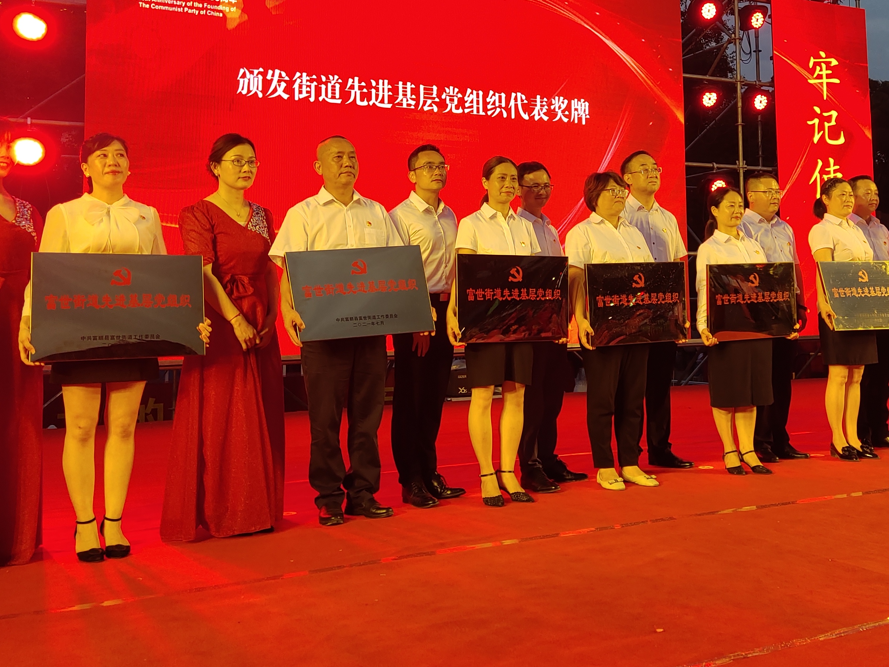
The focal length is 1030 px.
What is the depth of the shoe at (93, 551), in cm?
390.4
